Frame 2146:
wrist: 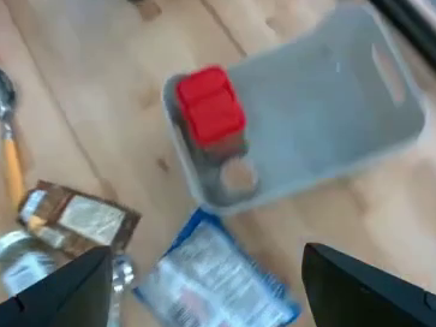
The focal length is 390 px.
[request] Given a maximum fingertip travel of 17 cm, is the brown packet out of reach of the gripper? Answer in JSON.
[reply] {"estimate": true}
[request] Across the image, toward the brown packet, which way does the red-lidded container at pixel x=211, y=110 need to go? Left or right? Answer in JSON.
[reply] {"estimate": "left"}
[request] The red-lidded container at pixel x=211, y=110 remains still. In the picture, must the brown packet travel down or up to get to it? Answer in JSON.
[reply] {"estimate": "up"}
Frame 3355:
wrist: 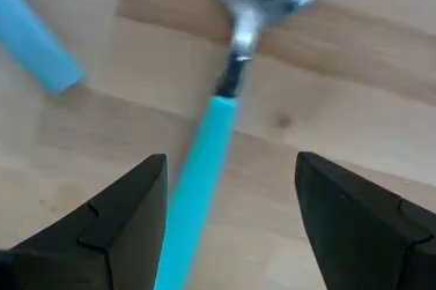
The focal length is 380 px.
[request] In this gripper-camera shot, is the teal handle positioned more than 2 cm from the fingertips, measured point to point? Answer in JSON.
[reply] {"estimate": true}
